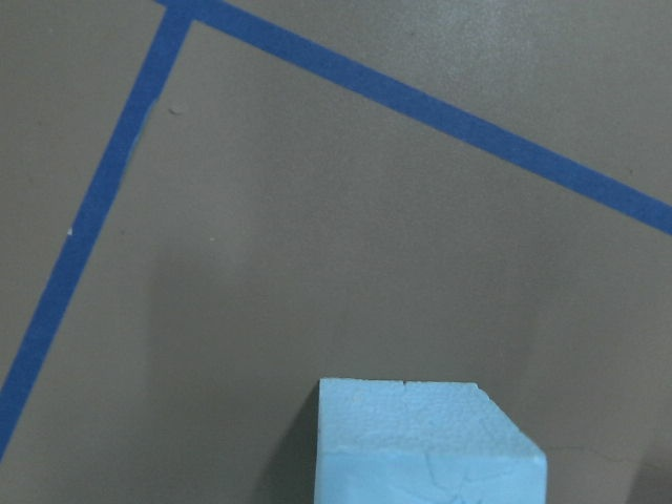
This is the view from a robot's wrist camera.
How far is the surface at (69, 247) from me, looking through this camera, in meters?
0.175
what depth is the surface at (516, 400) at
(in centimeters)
18.6
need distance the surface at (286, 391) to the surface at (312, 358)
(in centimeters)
1.6
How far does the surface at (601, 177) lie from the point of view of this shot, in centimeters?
18.3
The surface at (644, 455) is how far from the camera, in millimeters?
189
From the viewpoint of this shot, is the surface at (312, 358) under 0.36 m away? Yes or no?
yes
